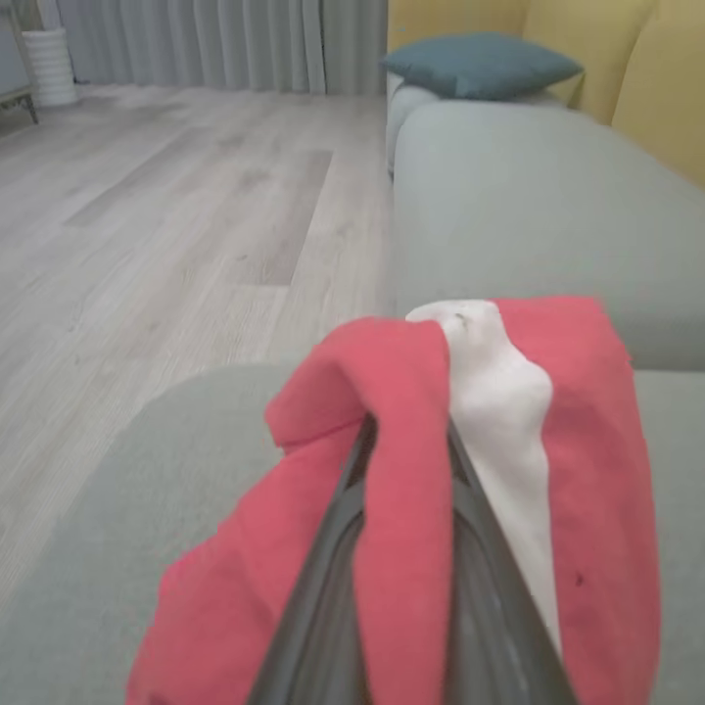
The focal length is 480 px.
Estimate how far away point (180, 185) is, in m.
1.683
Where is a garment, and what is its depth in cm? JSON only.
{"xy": [511, 365], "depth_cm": 11.9}
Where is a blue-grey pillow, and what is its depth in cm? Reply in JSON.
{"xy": [477, 67], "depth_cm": 136.4}
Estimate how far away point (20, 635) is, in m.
0.223
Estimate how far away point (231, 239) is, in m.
1.369
